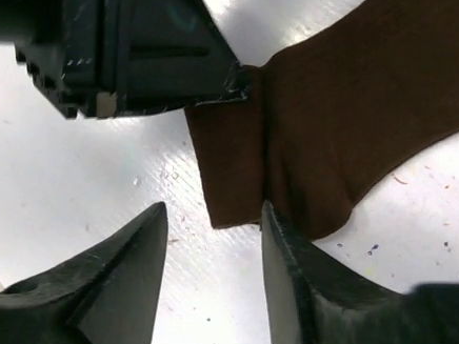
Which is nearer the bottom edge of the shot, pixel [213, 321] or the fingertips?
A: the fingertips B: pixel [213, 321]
B
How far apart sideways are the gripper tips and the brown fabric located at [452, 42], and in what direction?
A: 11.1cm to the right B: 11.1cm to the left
A
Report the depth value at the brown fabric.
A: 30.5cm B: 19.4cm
B
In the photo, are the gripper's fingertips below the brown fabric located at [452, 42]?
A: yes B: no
A
